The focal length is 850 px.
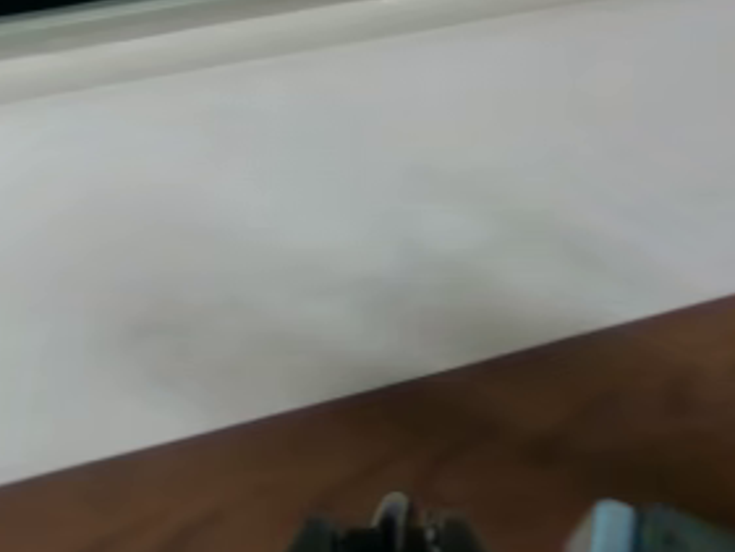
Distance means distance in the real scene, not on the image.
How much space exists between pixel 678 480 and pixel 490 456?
15.5 cm

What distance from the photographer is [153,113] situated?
50.4 centimetres

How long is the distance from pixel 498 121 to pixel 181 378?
31.6 cm

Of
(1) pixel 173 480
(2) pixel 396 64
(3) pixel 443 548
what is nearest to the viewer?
(3) pixel 443 548

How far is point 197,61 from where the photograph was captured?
19.39 inches

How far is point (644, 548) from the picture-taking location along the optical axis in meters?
0.219

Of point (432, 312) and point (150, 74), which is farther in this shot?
point (432, 312)

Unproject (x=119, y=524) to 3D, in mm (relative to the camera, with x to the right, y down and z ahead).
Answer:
(-197, 197, 682)

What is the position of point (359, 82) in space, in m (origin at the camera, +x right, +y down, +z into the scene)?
(-0.005, -0.121, 0.529)

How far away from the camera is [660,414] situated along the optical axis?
738 millimetres

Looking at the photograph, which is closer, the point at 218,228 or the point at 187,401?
the point at 218,228

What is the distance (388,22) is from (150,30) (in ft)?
0.457

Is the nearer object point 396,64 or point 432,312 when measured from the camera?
point 396,64

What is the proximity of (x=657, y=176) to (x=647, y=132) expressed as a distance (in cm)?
5.4

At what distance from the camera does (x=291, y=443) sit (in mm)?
729

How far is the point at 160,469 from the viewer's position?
715mm

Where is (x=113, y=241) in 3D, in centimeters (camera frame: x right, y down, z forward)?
(-16.6, -2.3, 56.3)

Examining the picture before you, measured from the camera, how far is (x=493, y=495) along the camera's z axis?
691 millimetres

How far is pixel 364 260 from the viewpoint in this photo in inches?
25.32

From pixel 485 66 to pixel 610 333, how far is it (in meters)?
0.352

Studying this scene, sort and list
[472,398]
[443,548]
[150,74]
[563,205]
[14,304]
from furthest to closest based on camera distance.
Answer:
[472,398], [563,205], [14,304], [150,74], [443,548]

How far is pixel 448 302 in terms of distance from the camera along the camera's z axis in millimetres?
705
